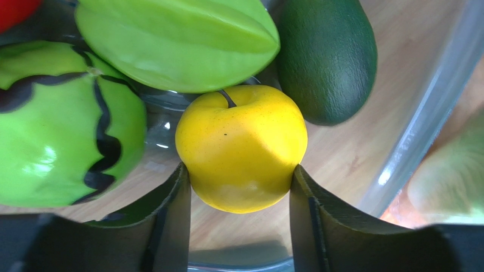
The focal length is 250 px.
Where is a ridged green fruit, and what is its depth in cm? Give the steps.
Pixel: (176, 40)
Endpoints: (90, 46), (280, 46)
Apparent span = 280 - 90 = 190 px
Physical span ≈ 8.7 cm
Distance from the camera = focal length × physical span / apparent span = 250 × 8.7 / 190 = 11.4 cm
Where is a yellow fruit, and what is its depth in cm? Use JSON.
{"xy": [242, 150], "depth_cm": 11.8}
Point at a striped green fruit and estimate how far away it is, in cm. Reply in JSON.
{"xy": [59, 141], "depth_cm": 9.4}
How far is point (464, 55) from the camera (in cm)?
21.0
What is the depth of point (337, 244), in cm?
6.6
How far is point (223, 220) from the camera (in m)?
0.222
